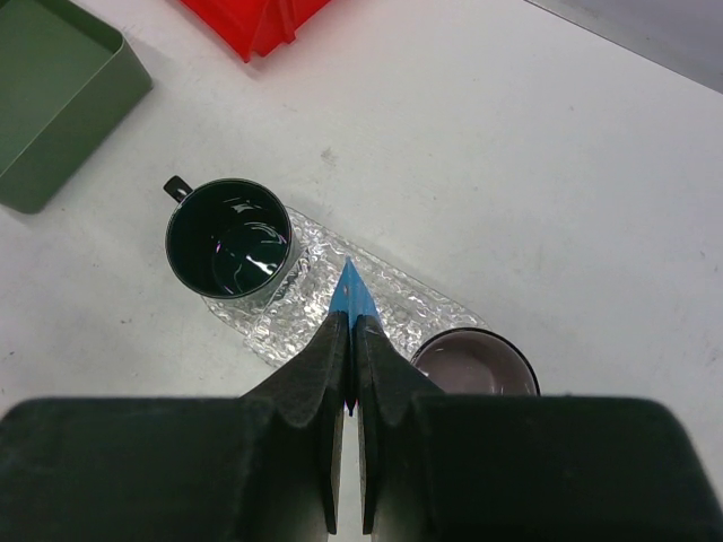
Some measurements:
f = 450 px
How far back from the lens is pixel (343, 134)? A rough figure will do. 43 cm
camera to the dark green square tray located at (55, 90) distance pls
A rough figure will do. 44 cm
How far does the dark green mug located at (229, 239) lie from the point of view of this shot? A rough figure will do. 39 cm
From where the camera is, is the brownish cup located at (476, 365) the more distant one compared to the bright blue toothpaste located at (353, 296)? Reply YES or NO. YES
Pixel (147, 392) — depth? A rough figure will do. 37 cm
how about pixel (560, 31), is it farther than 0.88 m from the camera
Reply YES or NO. NO
